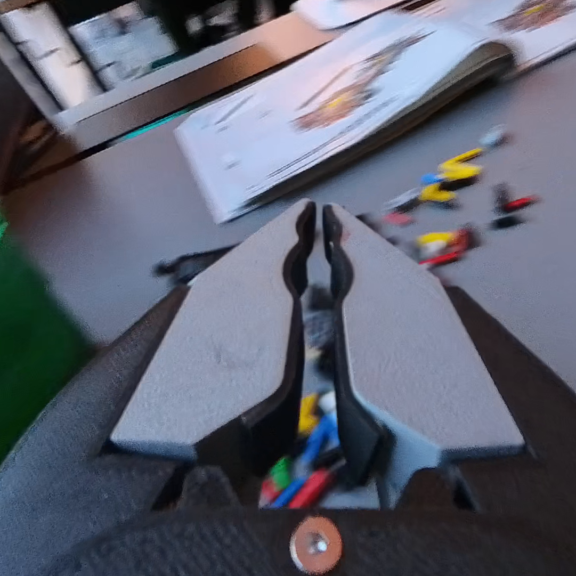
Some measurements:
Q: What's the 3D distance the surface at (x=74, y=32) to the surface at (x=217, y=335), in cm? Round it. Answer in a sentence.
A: The vector from the surface at (x=74, y=32) to the surface at (x=217, y=335) has a length of 198 centimetres.
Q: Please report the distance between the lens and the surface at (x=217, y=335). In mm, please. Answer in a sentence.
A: From the lens, the surface at (x=217, y=335) is about 85 millimetres away.
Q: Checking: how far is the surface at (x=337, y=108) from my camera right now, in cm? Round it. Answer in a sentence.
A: The range from the camera to the surface at (x=337, y=108) is 35 centimetres.
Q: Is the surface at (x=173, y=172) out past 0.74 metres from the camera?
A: no
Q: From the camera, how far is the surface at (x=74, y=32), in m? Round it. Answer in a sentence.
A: The z-distance from the camera to the surface at (x=74, y=32) is 1.61 metres.
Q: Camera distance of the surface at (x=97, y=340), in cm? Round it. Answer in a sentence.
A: In camera coordinates, the surface at (x=97, y=340) has a depth of 28 centimetres.
